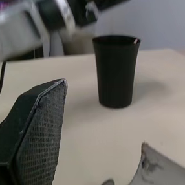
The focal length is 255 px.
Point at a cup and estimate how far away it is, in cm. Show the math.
Position in the image: (117, 72)
Edges: (96, 71), (134, 71)
Apparent size = 134 - 96 = 38 px
True size ≈ 6.3 cm
Depth = focal length × true size / apparent size = 255 × 6.3 / 38 = 42.3 cm
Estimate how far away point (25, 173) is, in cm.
6.2
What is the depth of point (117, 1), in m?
0.346
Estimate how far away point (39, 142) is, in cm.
7.0
